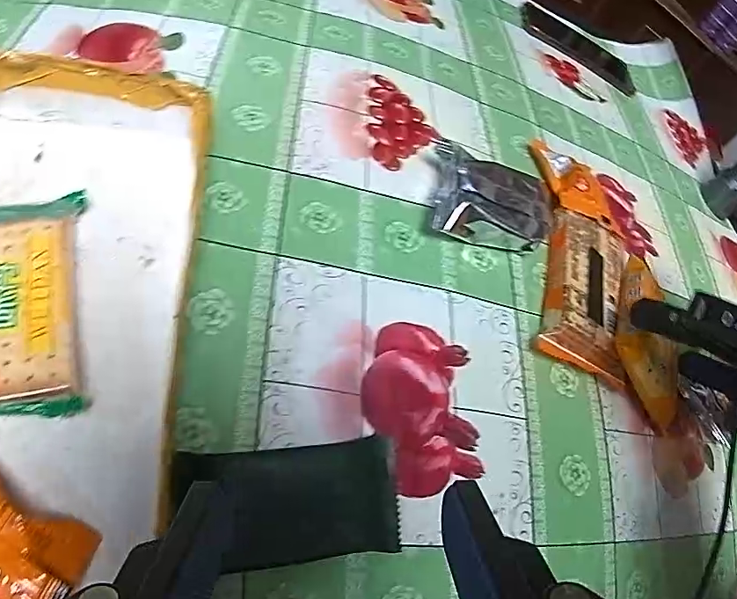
(1) what depth is the surface at (298, 564) at
Tell me briefly.
Solution: 0.197 m.
(2) From where the camera stands, is the surface at (335, 31) or the surface at (317, 434) closer? Answer in a sentence.
Solution: The surface at (317, 434) is closer to the camera.
(3) Between the surface at (736, 140) and the surface at (298, 564), what's the distance? Tell me briefly.
Solution: Roughly 1.965 m.
(4) What's the z-distance of the surface at (391, 256) from the camera? Tell me briefly.
Solution: Looks like 0.294 m.
(5) Estimate the true distance between the surface at (391, 256) and the surface at (317, 434). Tell me briefly.
Solution: About 0.110 m apart.
